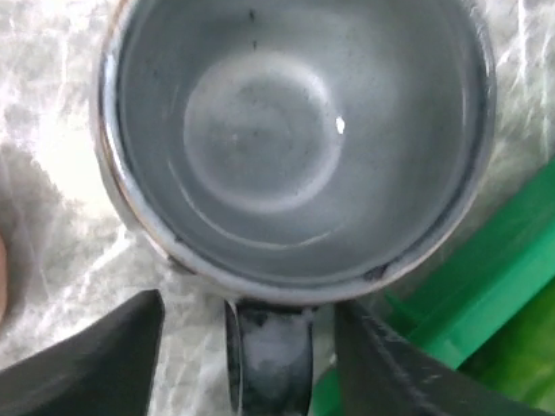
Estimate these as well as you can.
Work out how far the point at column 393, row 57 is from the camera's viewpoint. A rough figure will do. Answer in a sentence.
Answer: The distance from the camera to the point at column 393, row 57 comes out to 12 cm.
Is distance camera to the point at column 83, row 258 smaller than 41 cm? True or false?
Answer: true
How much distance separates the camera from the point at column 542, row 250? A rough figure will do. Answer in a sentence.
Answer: The distance between the lens and the point at column 542, row 250 is 14 cm.
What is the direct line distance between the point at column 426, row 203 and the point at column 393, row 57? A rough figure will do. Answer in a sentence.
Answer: Measured point to point, the point at column 426, row 203 and the point at column 393, row 57 are 4 cm apart.
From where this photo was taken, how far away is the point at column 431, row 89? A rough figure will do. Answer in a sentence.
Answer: Along the camera's viewing axis, the point at column 431, row 89 is 12 cm out.
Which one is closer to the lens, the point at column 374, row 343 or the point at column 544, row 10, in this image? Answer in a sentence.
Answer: Between the point at column 374, row 343 and the point at column 544, row 10, the one more in the foreground is the point at column 374, row 343.
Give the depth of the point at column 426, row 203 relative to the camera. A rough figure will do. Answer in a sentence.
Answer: The depth of the point at column 426, row 203 is 12 cm.
